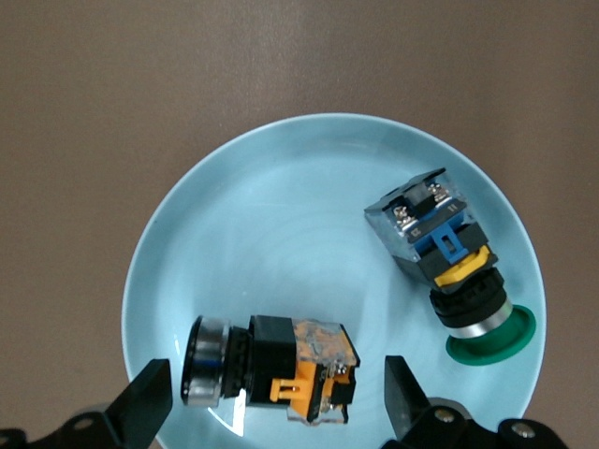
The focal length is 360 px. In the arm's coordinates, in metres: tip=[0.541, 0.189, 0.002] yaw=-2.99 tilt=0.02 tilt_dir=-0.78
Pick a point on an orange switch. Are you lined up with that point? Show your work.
Orange switch: at (270, 369)
Going straight down, the gripper lands at: (279, 365)
Gap right in the picture ≈ -0.001 m
Gap up in the picture ≈ 0.012 m
Picture right, in the arm's axes = (cos(yaw), sin(yaw)) = (cos(-2.99), sin(-2.99)) = (-0.989, -0.151)
Picture up, in the arm's axes = (-sin(yaw), cos(yaw)) = (0.151, -0.989)
Move = gap right · picture right + gap up · picture up = -0.001 · (-0.989, -0.151) + 0.012 · (0.151, -0.989) = (0.003, -0.012) m
Target = tip + move = (0.541, 0.189) + (0.003, -0.012) = (0.544, 0.177) m
Length of the move = √(0.003² + (-0.012)²) = 0.012 m
Lined up (within 0.02 m)? 0.012 < 0.02, so yes
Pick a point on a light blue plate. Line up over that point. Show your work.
Light blue plate: at (280, 214)
Going straight down, the gripper lands at: (279, 365)
Gap right in the picture ≈ 0.000 m
Gap up in the picture ≈ 0.068 m
Picture right, in the arm's axes = (cos(yaw), sin(yaw)) = (cos(-2.99), sin(-2.99)) = (-0.989, -0.151)
Picture up, in the arm's axes = (-sin(yaw), cos(yaw)) = (0.151, -0.989)
Move = gap right · picture right + gap up · picture up = 0.000 · (-0.989, -0.151) + 0.068 · (0.151, -0.989) = (0.010, -0.067) m
Target = tip + move = (0.541, 0.189) + (0.010, -0.067) = (0.551, 0.122) m
Length of the move = √(0.010² + (-0.067)²) = 0.068 m
Lined up to begin with (within 0.02 m)? 0.068 ≥ 0.02, so no
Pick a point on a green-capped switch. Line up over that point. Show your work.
Green-capped switch: at (449, 262)
Going straight down, the gripper lands at: (279, 365)
Gap right in the picture ≈ 0.066 m
Gap up in the picture ≈ 0.051 m
Picture right, in the arm's axes = (cos(yaw), sin(yaw)) = (cos(-2.99), sin(-2.99)) = (-0.989, -0.151)
Picture up, in the arm's axes = (-sin(yaw), cos(yaw)) = (0.151, -0.989)
Move = gap right · picture right + gap up · picture up = 0.066 · (-0.989, -0.151) + 0.051 · (0.151, -0.989) = (-0.058, -0.060) m
Target = tip + move = (0.541, 0.189) + (-0.058, -0.060) = (0.483, 0.129) m
Length of the move = √((-0.058)² + (-0.060)²) = 0.083 m
Lined up to begin with (within 0.02 m)? 0.083 ≥ 0.02, so no
